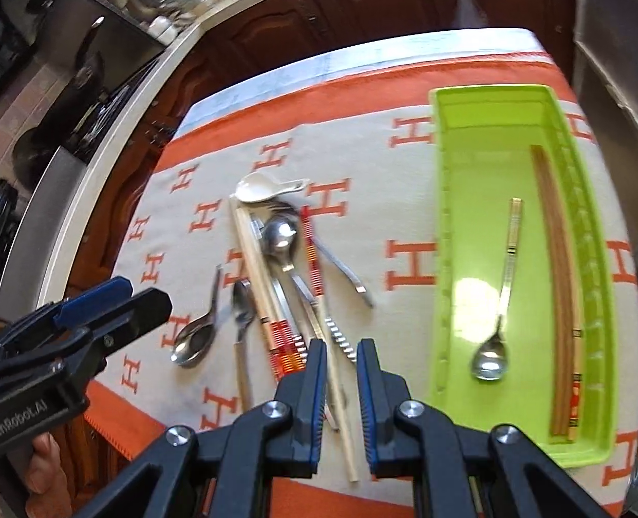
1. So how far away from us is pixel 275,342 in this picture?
around 25.8 centimetres
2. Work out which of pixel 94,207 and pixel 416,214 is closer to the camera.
pixel 416,214
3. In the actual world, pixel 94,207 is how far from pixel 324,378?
around 62.0 centimetres
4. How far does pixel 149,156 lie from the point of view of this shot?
around 63.1 centimetres
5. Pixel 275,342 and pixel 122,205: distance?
around 52.9 centimetres
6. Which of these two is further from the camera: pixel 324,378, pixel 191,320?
pixel 191,320
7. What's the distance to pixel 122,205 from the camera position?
around 57.0 centimetres
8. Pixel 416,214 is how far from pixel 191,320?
around 25.5 centimetres
